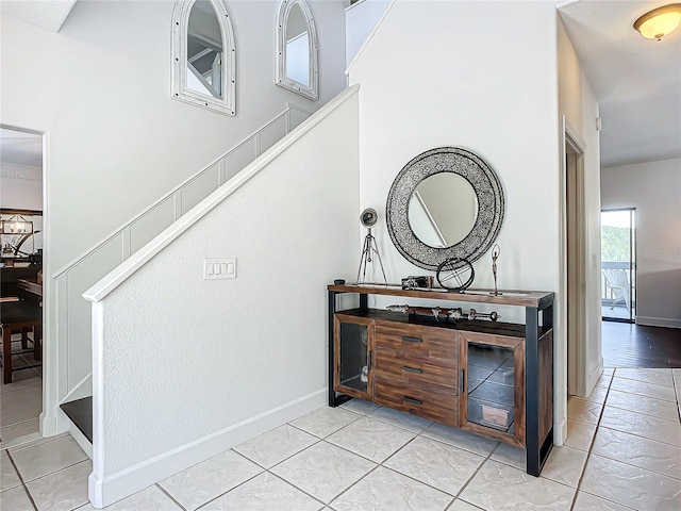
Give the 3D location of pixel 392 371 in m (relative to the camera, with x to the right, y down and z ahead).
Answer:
(0.35, 0.78, 2.55)

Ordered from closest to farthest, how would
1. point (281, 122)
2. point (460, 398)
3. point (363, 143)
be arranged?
point (460, 398), point (363, 143), point (281, 122)

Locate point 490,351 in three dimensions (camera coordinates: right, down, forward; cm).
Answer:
(85, 55, 216)

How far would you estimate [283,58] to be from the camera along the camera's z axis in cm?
434

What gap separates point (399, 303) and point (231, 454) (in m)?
1.62

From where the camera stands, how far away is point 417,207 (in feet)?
9.69

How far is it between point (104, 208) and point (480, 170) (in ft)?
9.22

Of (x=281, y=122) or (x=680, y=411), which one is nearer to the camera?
(x=680, y=411)

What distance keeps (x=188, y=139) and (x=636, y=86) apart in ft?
13.4

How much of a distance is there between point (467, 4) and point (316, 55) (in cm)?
253

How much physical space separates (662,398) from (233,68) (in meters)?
4.83

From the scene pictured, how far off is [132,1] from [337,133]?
1980mm

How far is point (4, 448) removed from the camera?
2.35 m

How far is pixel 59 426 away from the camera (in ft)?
8.50

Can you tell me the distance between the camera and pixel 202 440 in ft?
7.20

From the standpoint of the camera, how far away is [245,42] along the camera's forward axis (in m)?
3.97

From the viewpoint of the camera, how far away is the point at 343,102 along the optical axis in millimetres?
3209

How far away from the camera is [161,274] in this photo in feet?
6.65

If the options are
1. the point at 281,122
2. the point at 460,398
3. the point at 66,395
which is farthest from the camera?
the point at 281,122

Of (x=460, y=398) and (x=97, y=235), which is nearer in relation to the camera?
(x=460, y=398)

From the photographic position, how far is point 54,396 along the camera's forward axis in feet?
8.63

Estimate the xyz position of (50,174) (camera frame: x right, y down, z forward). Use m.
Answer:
(-2.03, -0.57, 2.66)

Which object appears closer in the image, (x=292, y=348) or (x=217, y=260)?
(x=217, y=260)
